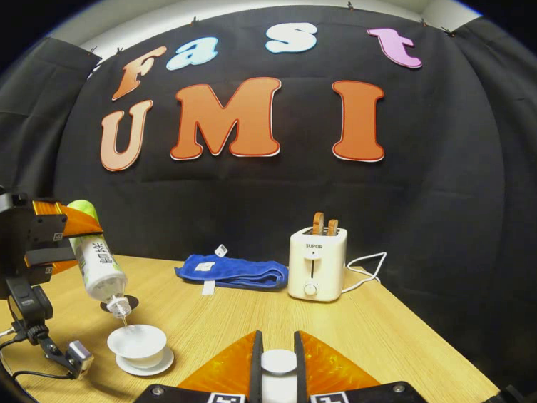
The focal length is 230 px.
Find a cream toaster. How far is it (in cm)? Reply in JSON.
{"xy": [317, 264], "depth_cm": 47.4}
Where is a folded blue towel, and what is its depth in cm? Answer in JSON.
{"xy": [233, 271], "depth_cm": 63.0}
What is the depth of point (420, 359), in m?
0.236
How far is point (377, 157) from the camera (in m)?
0.585
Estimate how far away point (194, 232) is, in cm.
75.6
